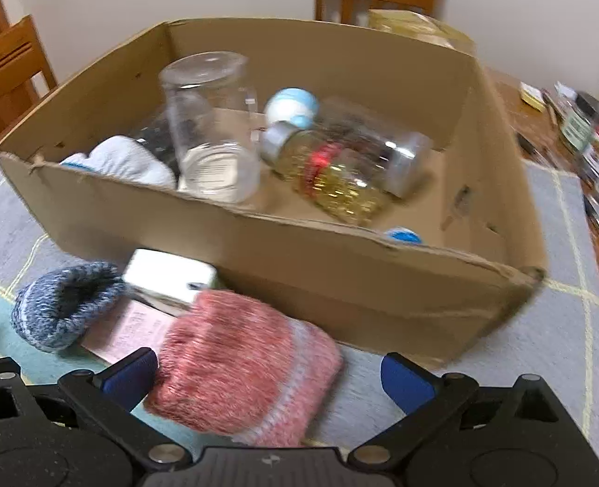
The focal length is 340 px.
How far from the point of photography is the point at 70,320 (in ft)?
0.468

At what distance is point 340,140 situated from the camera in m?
0.253

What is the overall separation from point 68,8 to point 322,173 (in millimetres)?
1763

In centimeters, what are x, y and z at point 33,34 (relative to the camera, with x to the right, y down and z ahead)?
(-59.5, -51.1, 51.5)

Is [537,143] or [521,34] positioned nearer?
[537,143]

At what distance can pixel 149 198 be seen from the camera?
0.408ft

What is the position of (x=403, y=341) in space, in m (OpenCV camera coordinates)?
(0.052, 0.047, 0.162)

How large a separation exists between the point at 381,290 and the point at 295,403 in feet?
0.202

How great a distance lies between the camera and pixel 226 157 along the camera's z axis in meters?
0.196

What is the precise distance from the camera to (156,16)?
1.112 metres

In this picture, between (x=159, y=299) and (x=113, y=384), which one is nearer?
(x=113, y=384)

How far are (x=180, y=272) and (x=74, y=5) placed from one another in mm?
1767

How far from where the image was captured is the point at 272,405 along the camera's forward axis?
0.433 feet

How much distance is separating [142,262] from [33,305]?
0.210 feet

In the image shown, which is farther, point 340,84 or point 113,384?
point 340,84

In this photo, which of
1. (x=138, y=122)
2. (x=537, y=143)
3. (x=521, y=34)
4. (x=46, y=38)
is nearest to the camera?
(x=138, y=122)

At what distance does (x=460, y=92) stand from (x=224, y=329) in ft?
0.877

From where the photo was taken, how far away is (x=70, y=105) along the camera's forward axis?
20.2 cm

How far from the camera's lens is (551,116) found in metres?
0.417

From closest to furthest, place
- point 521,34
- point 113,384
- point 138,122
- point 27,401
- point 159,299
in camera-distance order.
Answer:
point 27,401, point 113,384, point 159,299, point 138,122, point 521,34

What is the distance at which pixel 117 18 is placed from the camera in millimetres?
1132

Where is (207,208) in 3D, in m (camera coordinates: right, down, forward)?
(-0.032, -0.012, 0.119)

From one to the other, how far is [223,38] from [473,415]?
0.333 metres
